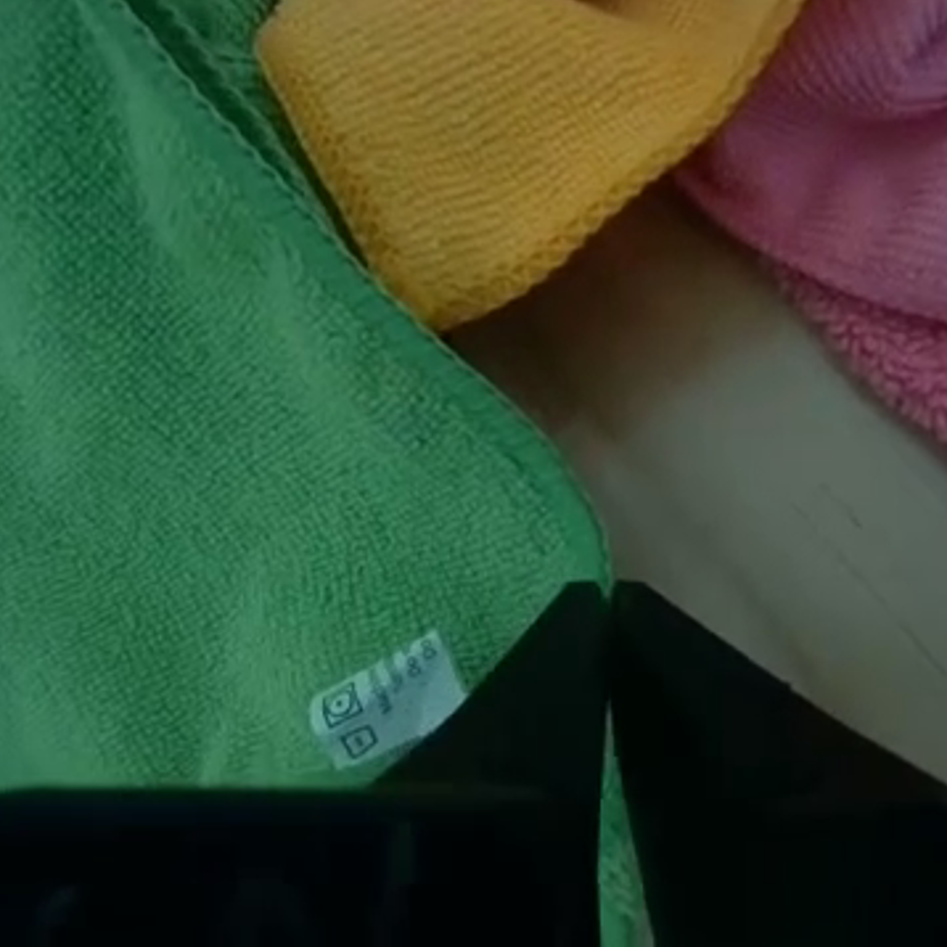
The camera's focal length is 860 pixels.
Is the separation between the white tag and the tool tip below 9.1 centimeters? yes
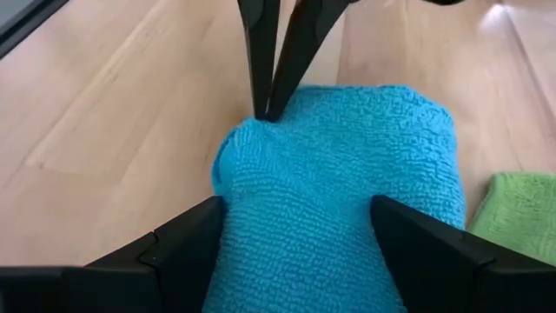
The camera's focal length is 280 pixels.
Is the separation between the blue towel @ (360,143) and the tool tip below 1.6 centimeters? no
